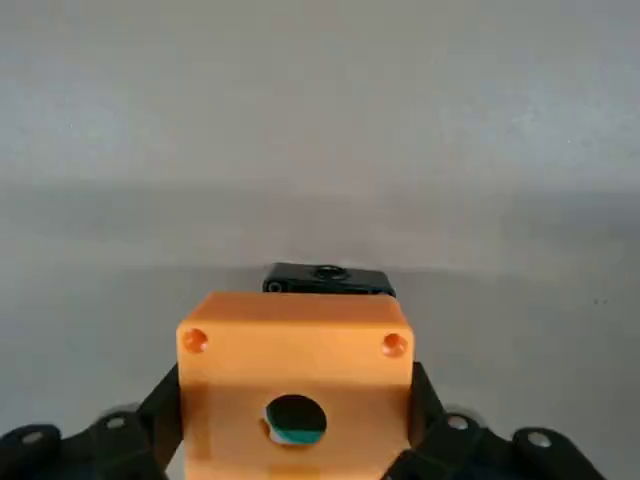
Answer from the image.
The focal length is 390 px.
[INFO] distance, fingertips to the small black block: 6.3cm
[INFO] end effector tip to the orange button box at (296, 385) distance: 3.1cm
[INFO] the green button vertical offset from gripper line, end-effector frame: down 0.9cm
